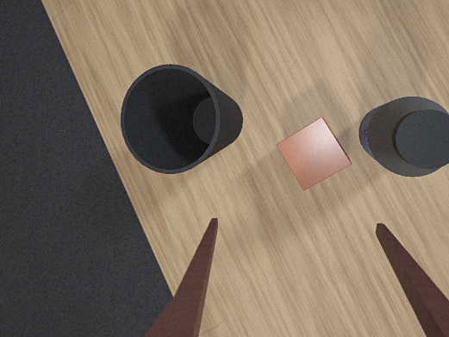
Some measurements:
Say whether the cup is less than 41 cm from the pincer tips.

yes

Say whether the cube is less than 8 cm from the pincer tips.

no

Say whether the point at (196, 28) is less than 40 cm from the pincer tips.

yes

